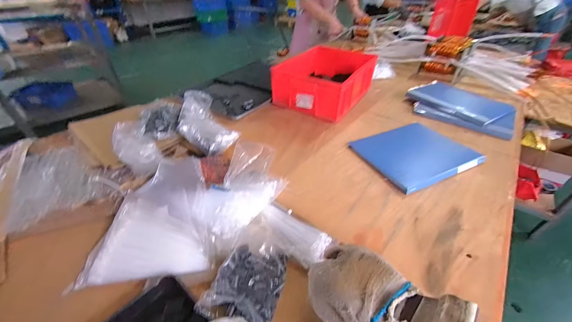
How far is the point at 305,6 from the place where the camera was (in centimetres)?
186.5

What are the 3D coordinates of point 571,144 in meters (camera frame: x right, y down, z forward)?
(1.858, -0.108, 1.570)

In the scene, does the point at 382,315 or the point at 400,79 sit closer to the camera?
the point at 382,315

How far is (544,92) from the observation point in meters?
1.23

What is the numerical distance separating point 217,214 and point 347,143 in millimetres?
466

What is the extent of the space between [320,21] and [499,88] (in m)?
1.34

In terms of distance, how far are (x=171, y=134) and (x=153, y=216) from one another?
0.33 m

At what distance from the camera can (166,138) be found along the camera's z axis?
0.78 m

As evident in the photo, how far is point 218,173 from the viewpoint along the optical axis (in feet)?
1.95

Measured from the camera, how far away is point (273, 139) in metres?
0.80

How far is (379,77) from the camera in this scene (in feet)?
3.96

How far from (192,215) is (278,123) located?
468 mm

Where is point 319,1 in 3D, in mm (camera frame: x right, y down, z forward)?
(256, -1224, 1850)

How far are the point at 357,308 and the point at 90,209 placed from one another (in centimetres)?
61.6

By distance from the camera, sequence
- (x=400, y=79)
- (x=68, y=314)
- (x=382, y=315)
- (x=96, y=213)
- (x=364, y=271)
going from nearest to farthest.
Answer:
(x=382, y=315) → (x=364, y=271) → (x=68, y=314) → (x=96, y=213) → (x=400, y=79)

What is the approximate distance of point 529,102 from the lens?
109.8cm

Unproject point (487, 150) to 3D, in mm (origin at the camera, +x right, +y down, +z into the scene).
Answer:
(634, -33, 758)

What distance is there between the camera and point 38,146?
753 millimetres

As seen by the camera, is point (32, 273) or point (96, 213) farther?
point (96, 213)

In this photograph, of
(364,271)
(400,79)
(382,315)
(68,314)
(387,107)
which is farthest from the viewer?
(400,79)

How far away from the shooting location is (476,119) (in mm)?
844

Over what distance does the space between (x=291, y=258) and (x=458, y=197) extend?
449 mm

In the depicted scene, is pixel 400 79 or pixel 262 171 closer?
pixel 262 171
